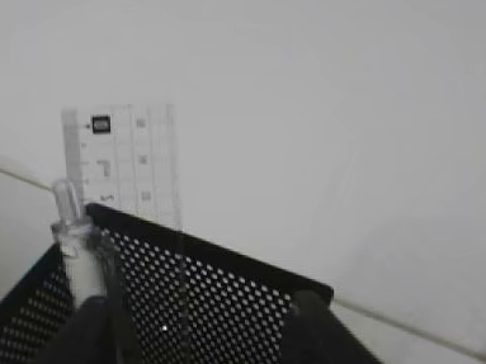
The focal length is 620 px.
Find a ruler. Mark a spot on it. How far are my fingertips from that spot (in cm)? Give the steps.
Where the fingertips would meet: at (197, 312), depth ≈ 12.1 cm
Ruler: at (119, 147), depth ≈ 16.2 cm
Forward = object depth - fingertip depth = 16.2 - 12.1 = 4.1 cm
Right of the fingertips ≈ -2.1 cm
Down from the fingertips ≈ -3.4 cm
Straight-line distance = sqrt(forward^2 + right^2 + down^2) = sqrt(4.1^2 + (-2.1)^2 + (-3.4)^2) = 5.7 cm
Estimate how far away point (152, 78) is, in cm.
43.4
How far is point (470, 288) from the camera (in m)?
0.301
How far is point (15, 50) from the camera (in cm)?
45.5
